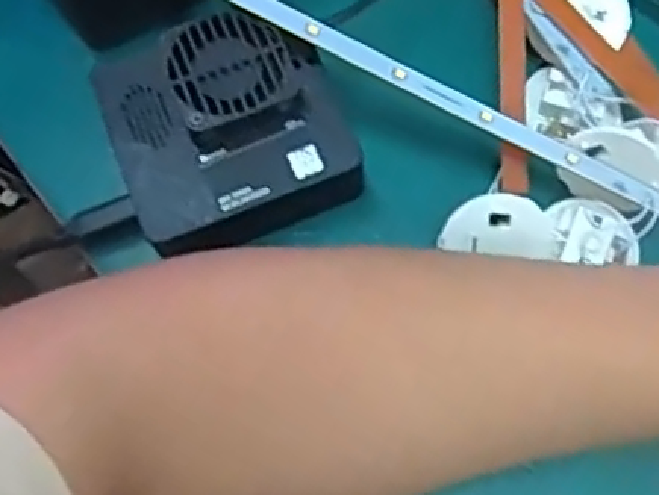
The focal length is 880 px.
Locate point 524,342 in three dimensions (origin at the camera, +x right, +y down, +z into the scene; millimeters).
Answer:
(59, 28, 263)

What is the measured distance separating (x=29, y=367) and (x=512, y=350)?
5.27 inches

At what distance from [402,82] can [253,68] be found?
0.051 metres

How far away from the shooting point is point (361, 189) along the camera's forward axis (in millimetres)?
324

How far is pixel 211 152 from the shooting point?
0.299 metres

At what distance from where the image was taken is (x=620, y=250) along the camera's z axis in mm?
304

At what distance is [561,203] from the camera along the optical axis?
0.315 meters

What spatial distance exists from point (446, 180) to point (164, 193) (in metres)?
0.105

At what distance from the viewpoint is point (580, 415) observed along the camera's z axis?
0.263 metres

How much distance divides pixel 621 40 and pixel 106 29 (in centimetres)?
19.8

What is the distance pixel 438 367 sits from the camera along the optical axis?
0.850ft

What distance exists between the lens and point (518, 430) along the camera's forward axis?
263mm

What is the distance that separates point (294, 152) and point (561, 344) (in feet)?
0.352

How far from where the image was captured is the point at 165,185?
0.296 metres

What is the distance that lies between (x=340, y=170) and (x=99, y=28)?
11.6 centimetres

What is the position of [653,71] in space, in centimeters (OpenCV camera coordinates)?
(12.5, -6.7, 32.5)

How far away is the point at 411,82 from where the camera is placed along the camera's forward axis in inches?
11.85

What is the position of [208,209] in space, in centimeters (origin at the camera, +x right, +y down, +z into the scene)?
(-3.9, -1.3, 29.3)
